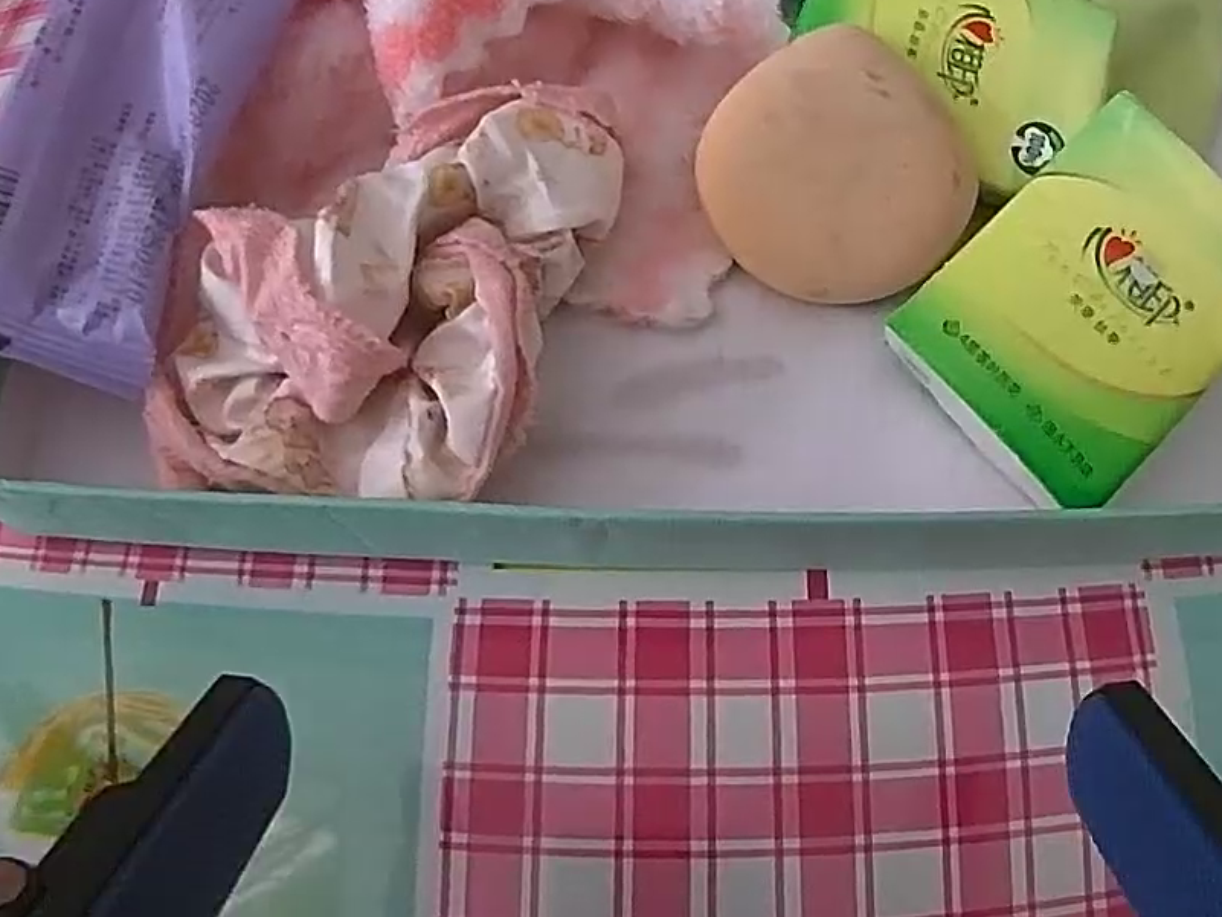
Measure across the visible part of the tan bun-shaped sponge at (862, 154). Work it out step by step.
True size ≈ 4.7 cm
Endpoints: (733, 256), (939, 94)
Size in the image = √((939 − 733)² + (256 − 94)²) = 262 px
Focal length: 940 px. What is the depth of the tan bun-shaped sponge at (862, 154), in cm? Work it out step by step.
Distance from the camera = focal length × true size ÷ size in the image = 940 × 4.7 ÷ 262 = 16.9 cm
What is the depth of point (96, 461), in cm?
16.4
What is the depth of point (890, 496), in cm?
16.1
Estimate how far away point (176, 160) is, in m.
0.154
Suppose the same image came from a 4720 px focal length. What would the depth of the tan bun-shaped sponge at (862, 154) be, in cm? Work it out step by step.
Distance from the camera = focal length × true size ÷ size in the image = 4720 × 4.7 ÷ 262 = 84.7 cm
